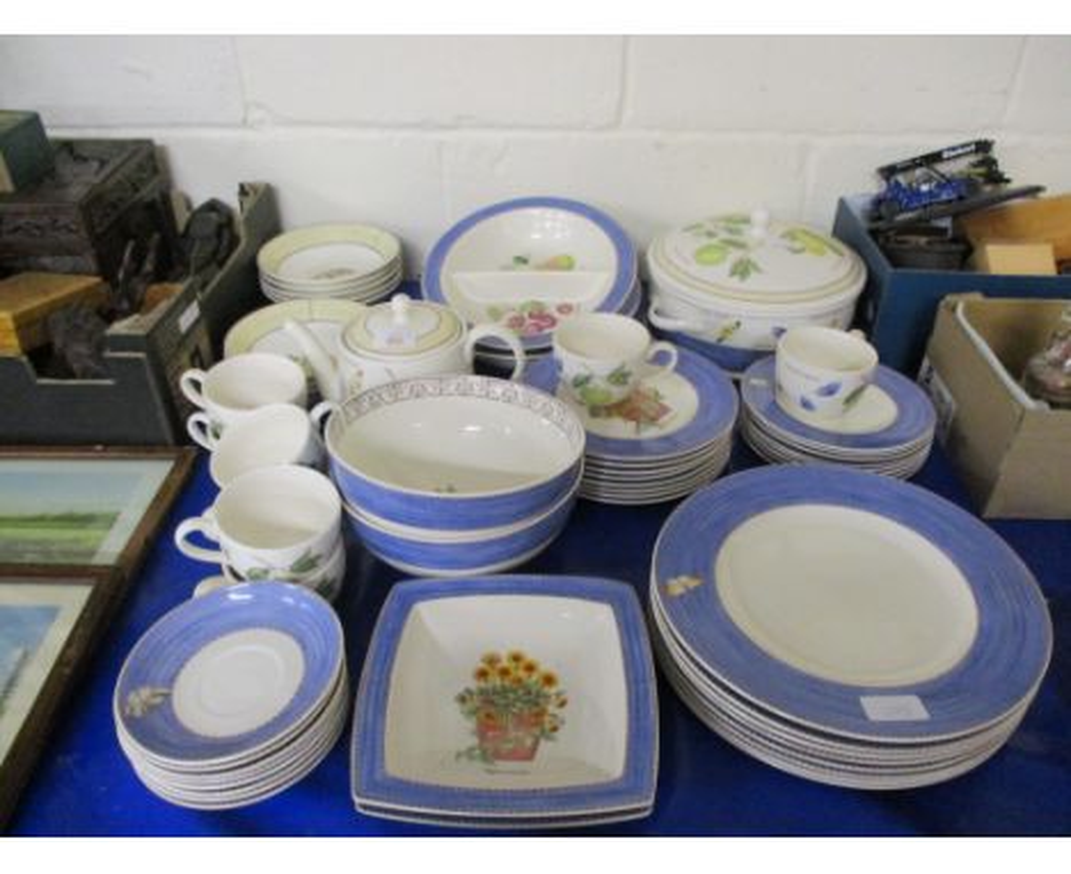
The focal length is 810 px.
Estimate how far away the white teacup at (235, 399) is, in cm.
85.6
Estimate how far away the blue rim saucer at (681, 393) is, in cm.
82.5
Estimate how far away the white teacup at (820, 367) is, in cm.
83.4
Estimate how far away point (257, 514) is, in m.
0.70
